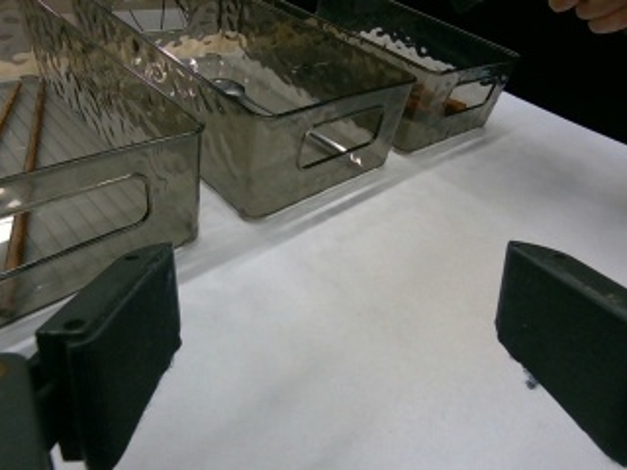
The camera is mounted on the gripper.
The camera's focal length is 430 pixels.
In terms of distance to the camera, between the surface at (224,194) and the surface at (410,371) the larger belongs to the surface at (224,194).
The surface at (55,187) sits 6.8 inches from the camera.
Depth comparison of the surface at (416,292) and the surface at (357,433): the farther is the surface at (416,292).
